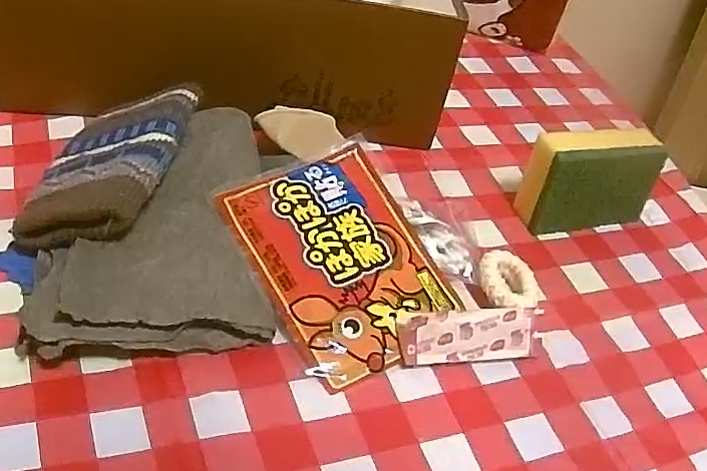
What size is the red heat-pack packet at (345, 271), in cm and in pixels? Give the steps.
Real span ≈ 13.7 cm
Endpoints: (280, 173), (401, 354)
Apparent span = √((401 − 280)² + (354 − 173)²) = 218 px
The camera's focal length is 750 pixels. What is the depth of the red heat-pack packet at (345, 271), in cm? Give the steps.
Depth = focal length × real span ÷ apparent span = 750 × 13.7 ÷ 218 = 47.1 cm
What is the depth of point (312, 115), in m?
0.526
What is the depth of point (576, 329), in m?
0.463
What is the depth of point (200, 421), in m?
0.390
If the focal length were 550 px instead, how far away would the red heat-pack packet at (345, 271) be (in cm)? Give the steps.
Depth = focal length × real span ÷ apparent span = 550 × 13.7 ÷ 218 = 34.6 cm
